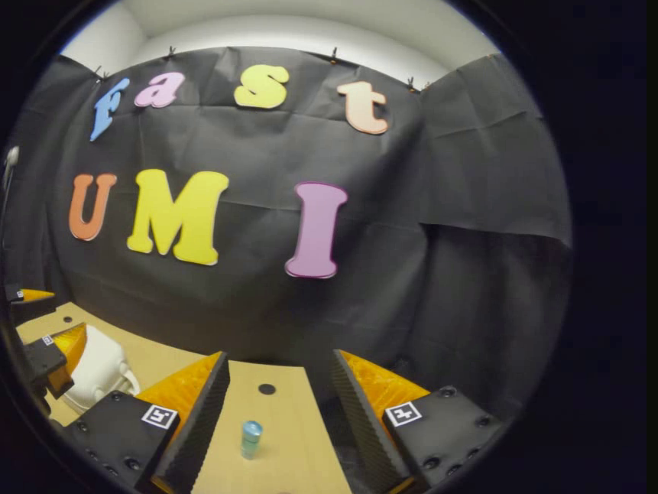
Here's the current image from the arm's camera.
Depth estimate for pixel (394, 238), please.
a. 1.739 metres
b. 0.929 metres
b
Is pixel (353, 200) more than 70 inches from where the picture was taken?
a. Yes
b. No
b
